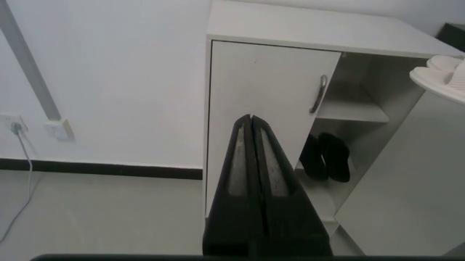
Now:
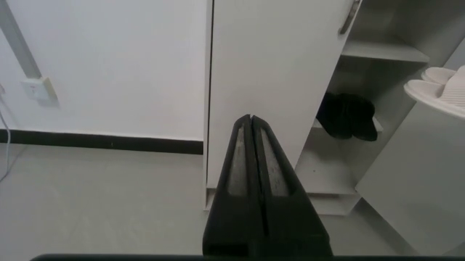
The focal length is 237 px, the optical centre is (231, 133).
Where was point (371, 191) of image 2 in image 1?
[346, 220]
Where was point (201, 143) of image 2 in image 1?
[201, 170]
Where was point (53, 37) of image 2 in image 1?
[73, 89]
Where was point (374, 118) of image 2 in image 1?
[349, 159]
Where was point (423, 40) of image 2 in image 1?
[385, 103]
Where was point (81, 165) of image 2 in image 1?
[94, 191]
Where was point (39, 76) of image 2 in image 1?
[59, 118]
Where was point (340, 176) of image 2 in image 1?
[322, 204]
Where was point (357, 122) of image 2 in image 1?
[334, 164]
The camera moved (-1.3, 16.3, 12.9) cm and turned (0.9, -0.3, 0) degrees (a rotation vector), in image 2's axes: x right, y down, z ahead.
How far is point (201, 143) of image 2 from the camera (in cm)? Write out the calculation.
Same point in image 1: (201, 170)
Lens distortion: small
Without the rotation = (201, 170) rotated by (-0.9, 0.3, 0) degrees = (202, 174)
Disparity in y = 174 - 143 = 31 px
Pixels from centre = 174 - 133 = 41 px
Depth = (focal length * move down - pixels from centre * move ahead) / disparity = (237 * 16.3 - 41 * 12.9) / 31 = (3863.1 - 528.9) / 31 = 3334.2 / 31 = 107.6 cm
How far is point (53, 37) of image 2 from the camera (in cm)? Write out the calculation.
Same point in image 1: (73, 89)
Lens distortion: small
Without the rotation = (73, 89) rotated by (-0.9, 0.3, 0) degrees = (75, 93)
Disparity in y = 93 - 37 = 56 px
Pixels from centre = 93 - 133 = -40 px
Depth = (focal length * move down - pixels from centre * move ahead) / disparity = (237 * 16.3 - (-40) * 12.9) / 56 = (3863.1 - (-516)) / 56 = 4379.1 / 56 = 78.2 cm
